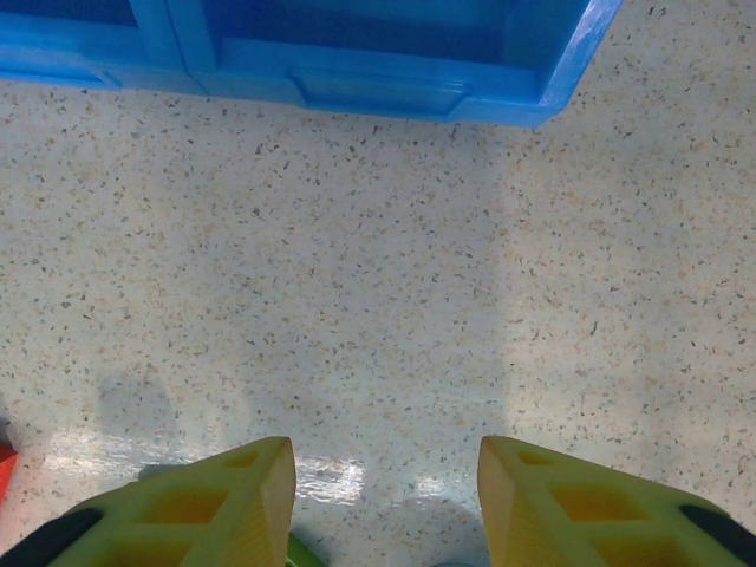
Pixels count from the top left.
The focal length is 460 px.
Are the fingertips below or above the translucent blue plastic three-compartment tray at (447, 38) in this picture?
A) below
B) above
A) below
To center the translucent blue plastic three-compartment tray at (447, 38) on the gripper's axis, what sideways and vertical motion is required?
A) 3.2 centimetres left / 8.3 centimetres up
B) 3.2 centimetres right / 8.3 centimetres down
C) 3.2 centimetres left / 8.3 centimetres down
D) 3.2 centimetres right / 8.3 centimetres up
D) 3.2 centimetres right / 8.3 centimetres up
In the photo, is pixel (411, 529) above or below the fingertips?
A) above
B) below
B) below
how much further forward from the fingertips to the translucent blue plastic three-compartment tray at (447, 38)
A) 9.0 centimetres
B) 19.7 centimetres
B) 19.7 centimetres
